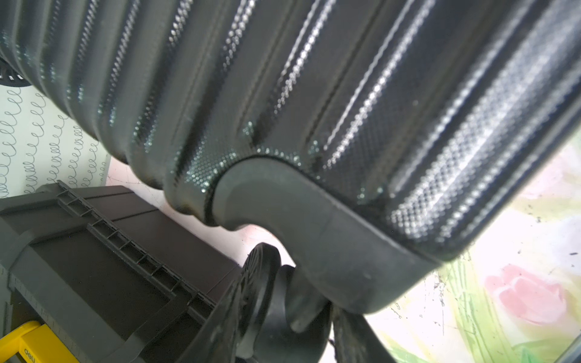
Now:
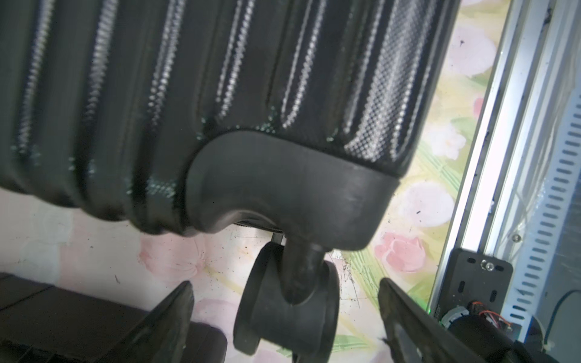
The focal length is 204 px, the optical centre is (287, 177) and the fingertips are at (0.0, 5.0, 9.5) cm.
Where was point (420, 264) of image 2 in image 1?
[553, 319]
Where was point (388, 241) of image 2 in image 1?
[510, 276]
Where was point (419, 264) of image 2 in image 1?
[552, 318]
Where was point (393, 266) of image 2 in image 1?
[507, 307]
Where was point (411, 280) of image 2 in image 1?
[531, 333]
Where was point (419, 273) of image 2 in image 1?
[547, 328]
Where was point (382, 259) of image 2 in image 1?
[494, 294]
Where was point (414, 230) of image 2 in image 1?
[557, 274]
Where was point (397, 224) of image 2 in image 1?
[532, 259]
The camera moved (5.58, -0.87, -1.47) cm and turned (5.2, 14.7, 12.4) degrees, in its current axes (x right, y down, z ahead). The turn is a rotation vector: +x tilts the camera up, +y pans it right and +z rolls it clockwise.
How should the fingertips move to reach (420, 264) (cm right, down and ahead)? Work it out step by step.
Same point in image 1: (553, 319)
Lens distortion: small
With the camera's turn undone = (553, 319) rotated by (-5.2, -14.7, -12.4) degrees = (472, 263)
Parallax in x = 472 − 420 = 52 px
Pixels from centre = 472 − 287 = 185 px
Depth = (focal length × move right − pixels from centre × move ahead) / parallax = (204 × 5.58 − 185 × (-1.47)) / 52 = (1138.32 − (-271.95)) / 52 = 1410.27 / 52 = 27.1 cm
Right of the camera ≈ 17.7 cm
Down from the camera ≈ 10.9 cm
From the fingertips = (right, down, depth) − fingertips = (17.7, 10.9, 27.1) − (0.0, 5.0, 9.5) = (17.7, 5.9, 17.6) cm
Would the fingertips close on that exact spot? no
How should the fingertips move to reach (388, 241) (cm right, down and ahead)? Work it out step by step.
Same point in image 1: (510, 276)
Lens distortion: small
With the camera's turn undone = (510, 276) rotated by (-5.2, -14.7, -12.4) degrees = (437, 239)
Parallax in x = 437 − 388 = 49 px
Pixels from centre = 437 − 287 = 150 px
Depth = (focal length × move right − pixels from centre × move ahead) / parallax = (204 × 5.58 − 150 × (-1.47)) / 49 = (1138.32 − (-220.5)) / 49 = 1358.82 / 49 = 27.7 cm
Right of the camera ≈ 13.8 cm
Down from the camera ≈ 8.2 cm
From the fingertips = (right, down, depth) − fingertips = (13.8, 8.2, 27.7) − (0.0, 5.0, 9.5) = (13.8, 3.2, 18.2) cm
Would the fingertips close on that exact spot? no
